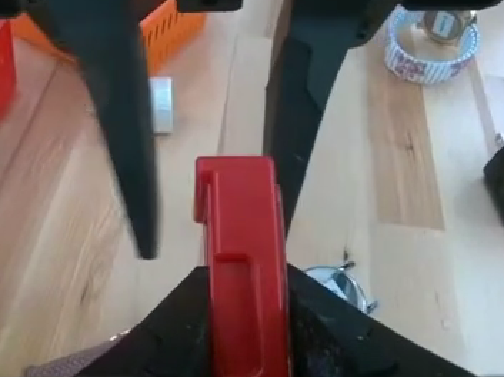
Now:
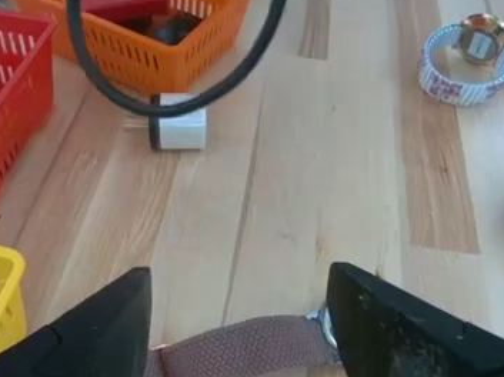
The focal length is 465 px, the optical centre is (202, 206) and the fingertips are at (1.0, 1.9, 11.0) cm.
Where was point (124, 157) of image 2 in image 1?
[91, 143]
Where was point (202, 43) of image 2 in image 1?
[167, 24]
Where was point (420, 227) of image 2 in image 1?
[387, 205]
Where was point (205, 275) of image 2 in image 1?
[173, 258]
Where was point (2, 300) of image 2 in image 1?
out of view
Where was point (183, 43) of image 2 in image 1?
[149, 20]
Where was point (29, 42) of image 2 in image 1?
out of view
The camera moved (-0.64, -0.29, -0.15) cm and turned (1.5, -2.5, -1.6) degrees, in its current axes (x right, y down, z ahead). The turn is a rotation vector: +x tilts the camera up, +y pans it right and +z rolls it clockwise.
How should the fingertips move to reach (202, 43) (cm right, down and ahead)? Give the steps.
Same point in image 1: (167, 24)
Lens distortion: small
With the camera's turn undone = (167, 24) rotated by (-1.5, 2.5, 1.6) degrees = (192, 38)
Shift in x = 192 - 202 = -10 px
Pixels from centre = 192 - 202 = -10 px
Depth = (focal length · move right - pixels from centre · move ahead) / shift = (465 · (-0.64) - (-10) · (-0.15)) / (-10) = (-297.6 - 1.5) / (-10) = -299.1 / (-10) = 29.9 cm
Right of the camera = (x - centre x) · depth / focal length = (202 - 202) · 29.9 / 465 = 0.0 cm
Down from the camera = (y - centre y) · depth / focal length = (43 - 206) · 29.9 / 465 = -10.5 cm
Offset = (right, down, depth) - fingertips = (0.0, -10.5, 29.9) - (1.0, 1.9, 11.0) = (-1.0, -12.4, 18.9) cm
Between the fingers? no
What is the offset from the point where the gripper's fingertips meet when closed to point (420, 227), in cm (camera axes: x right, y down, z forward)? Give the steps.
Same point in image 1: (387, 205)
Lens distortion: small
With the camera's turn undone = (387, 205) rotated by (-1.5, 2.5, 1.6) degrees = (411, 223)
Shift in x = 411 - 420 = -9 px, too small to triangulate
Depth by eye ≈ 26.1 cm
Right of the camera = (x - centre x) · depth / focal length = (420 - 202) · 26.1 / 465 = 12.2 cm
Down from the camera = (y - centre y) · depth / focal length = (227 - 206) · 26.1 / 465 = 1.2 cm
Offset = (right, down, depth) - fingertips = (12.2, 1.2, 26.1) - (1.0, 1.9, 11.0) = (11.2, -0.7, 15.1) cm
Between the fingers? no
